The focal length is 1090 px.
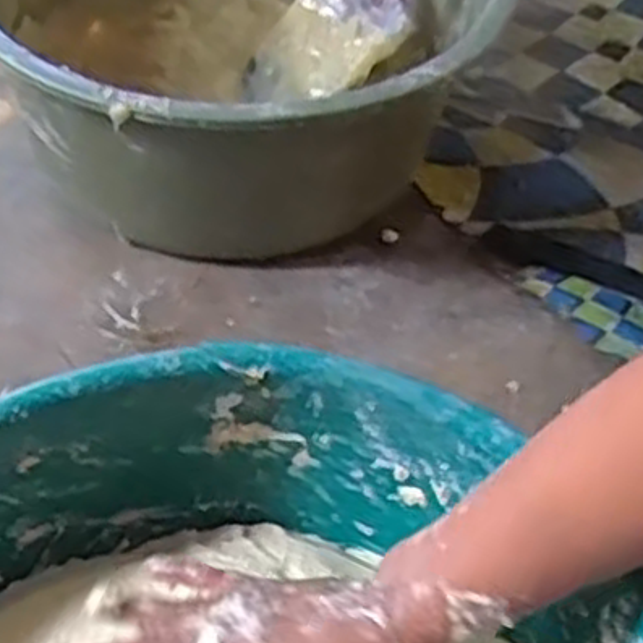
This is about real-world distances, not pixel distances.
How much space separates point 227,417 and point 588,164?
0.53 meters

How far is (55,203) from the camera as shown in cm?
90.8

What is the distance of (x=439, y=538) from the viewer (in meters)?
0.50

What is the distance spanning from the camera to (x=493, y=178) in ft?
3.25

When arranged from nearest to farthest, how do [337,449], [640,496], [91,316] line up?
1. [640,496]
2. [337,449]
3. [91,316]

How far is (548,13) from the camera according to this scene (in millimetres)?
1169

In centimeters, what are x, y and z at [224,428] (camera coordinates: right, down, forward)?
(-5.4, 6.0, 60.4)

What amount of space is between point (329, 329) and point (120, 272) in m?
0.17

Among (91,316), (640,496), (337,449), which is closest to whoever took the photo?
(640,496)

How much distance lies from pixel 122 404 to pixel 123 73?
0.49 meters

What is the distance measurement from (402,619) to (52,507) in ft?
0.69

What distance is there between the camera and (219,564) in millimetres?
597

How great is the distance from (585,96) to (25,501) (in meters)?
0.70

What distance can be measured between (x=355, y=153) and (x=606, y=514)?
17.89 inches

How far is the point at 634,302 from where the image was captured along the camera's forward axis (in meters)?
0.88

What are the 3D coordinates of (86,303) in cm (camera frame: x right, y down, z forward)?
(-18.2, -1.3, 83.5)

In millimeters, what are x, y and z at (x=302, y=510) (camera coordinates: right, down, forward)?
(-12, 112, 639)

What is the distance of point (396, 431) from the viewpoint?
22.81 inches

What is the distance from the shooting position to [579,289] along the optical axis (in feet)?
2.91

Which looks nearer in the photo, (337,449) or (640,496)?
(640,496)

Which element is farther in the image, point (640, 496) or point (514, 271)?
point (514, 271)

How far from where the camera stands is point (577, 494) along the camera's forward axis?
450 mm
